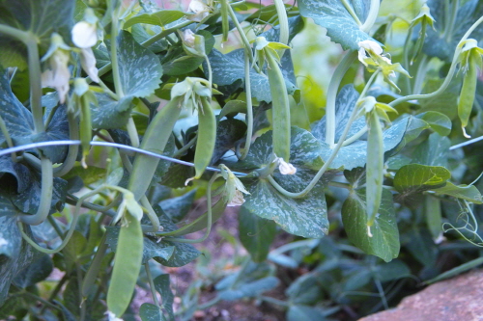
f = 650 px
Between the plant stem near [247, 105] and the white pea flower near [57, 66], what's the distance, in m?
around 0.117 meters
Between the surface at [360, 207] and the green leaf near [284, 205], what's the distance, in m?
around 0.062 meters
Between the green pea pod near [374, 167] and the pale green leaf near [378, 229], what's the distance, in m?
around 0.100 meters
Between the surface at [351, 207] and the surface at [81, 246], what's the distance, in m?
around 0.193 meters
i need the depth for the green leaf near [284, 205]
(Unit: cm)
around 39.9 centimeters
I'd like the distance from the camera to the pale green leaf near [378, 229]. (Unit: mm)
around 426 millimeters
